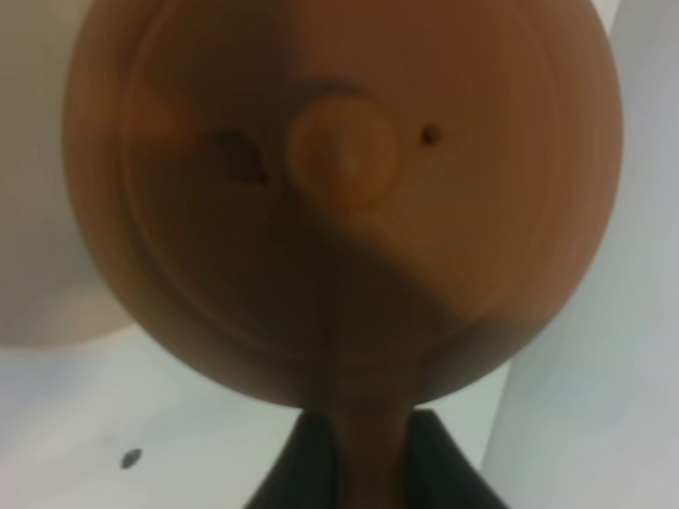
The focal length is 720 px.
> Can you tell how far the pale cream saucer near (20, 232) is from the camera, in metres? A rough figure will do.
0.19
> distance camera pixel (268, 409)
In metres, please. A rough figure will do.
0.31
> Camera-to-pixel (51, 6) range, in metres? A rough figure will do.
0.17
> Would pixel (571, 334) be farther from the viewpoint than pixel (397, 500)? Reply YES or NO.
YES
> depth check: pixel (651, 102) vs pixel (321, 438), which is farther
pixel (651, 102)
> What's the camera's distance to pixel (515, 490), in metres? A rough figure will do.
0.52
> If you measured straight from pixel (515, 490) to the pale cream saucer near (20, 232) with a ruler, what would you get, in metres? A rough figure will do.
0.43
